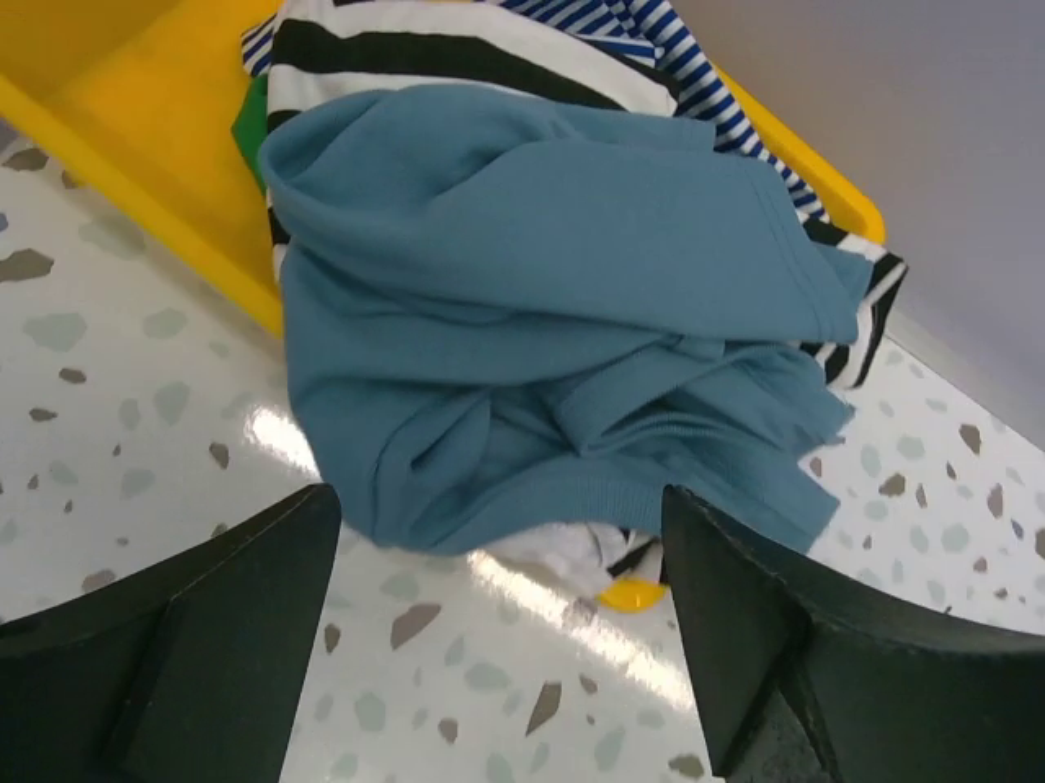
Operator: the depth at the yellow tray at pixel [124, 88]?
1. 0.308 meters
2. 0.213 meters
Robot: 1.
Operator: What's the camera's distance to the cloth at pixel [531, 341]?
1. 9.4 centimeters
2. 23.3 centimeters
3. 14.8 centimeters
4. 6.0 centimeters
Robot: 2.
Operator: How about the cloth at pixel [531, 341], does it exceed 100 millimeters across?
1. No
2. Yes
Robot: 2.
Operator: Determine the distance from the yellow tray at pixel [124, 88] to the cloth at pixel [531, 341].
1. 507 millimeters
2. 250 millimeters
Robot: 2.
